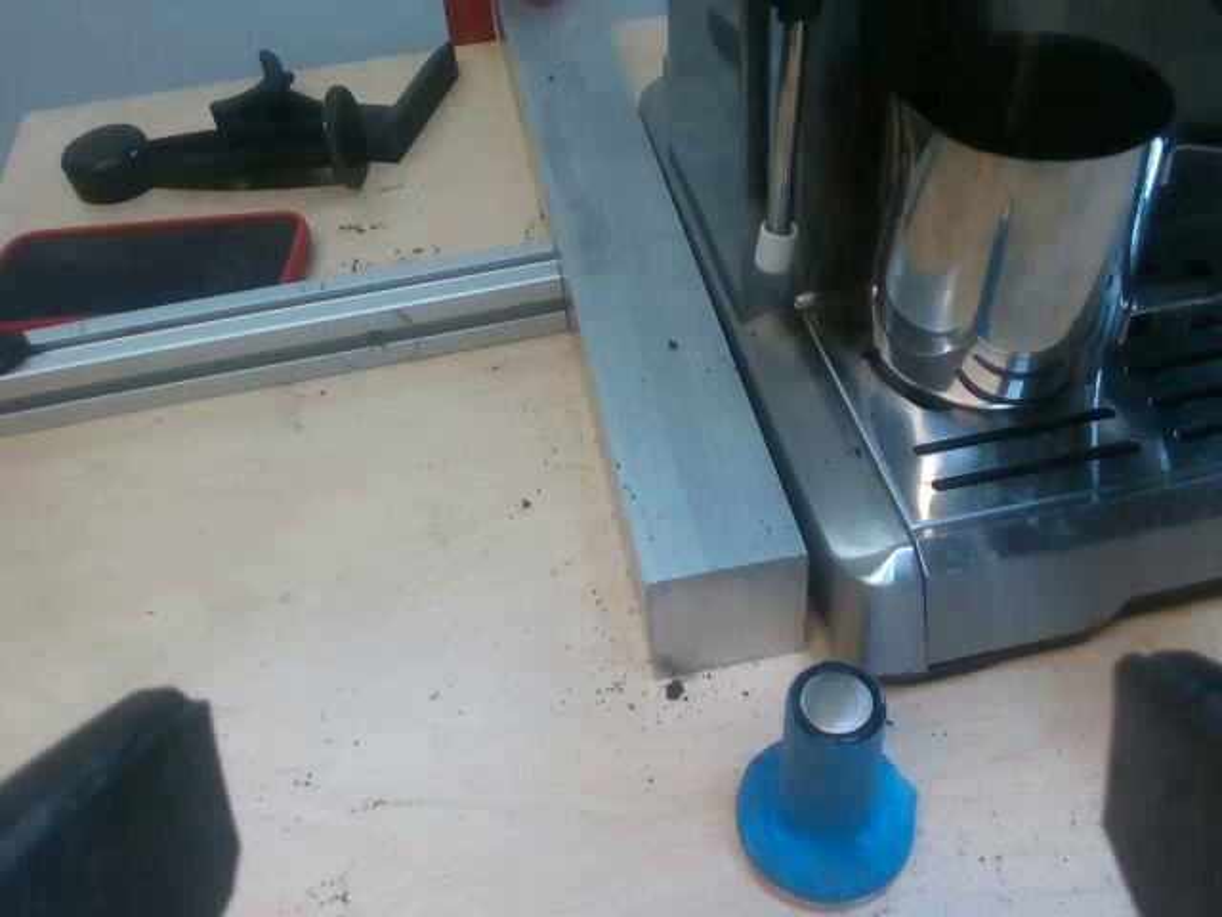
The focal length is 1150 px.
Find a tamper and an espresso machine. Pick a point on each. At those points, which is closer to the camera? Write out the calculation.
Tamper: pixel (827, 793), depth ≈ 29.8 cm
Espresso machine: pixel (1032, 574), depth ≈ 34.0 cm
Depths: 29.8 < 34.0
Answer: tamper
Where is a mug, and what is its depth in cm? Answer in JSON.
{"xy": [1012, 230], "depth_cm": 32.2}
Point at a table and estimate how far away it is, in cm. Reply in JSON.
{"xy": [382, 574], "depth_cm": 41.4}
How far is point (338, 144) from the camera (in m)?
0.56
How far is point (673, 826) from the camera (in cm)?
34.0
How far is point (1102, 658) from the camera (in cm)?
36.9
